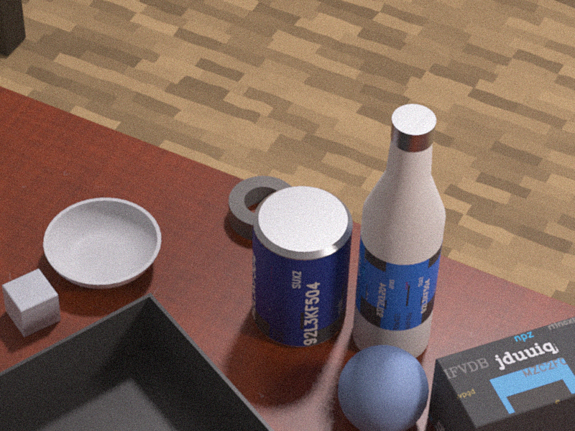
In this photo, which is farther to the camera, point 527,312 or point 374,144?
point 374,144

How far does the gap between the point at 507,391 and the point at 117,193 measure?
39.7 centimetres

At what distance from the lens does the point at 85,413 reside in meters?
1.261

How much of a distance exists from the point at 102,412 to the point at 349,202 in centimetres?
113.0

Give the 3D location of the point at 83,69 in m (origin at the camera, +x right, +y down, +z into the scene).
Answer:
(-0.305, -0.218, 2.531)

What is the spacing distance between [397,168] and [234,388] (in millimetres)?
195

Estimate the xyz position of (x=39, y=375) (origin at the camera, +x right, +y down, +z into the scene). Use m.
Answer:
(-0.181, 0.117, 1.237)

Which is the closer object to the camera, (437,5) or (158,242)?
(158,242)

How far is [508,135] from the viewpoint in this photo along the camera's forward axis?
2455 mm

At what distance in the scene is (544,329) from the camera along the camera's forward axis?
1.240m

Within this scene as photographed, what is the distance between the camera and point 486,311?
1.342m

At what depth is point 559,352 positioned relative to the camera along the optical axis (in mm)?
1225

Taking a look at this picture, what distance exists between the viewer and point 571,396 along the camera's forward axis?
119.9 centimetres

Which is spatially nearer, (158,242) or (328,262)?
(328,262)

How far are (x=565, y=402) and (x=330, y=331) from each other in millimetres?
200

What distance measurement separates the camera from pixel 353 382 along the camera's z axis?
1221 mm

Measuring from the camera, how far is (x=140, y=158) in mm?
1449

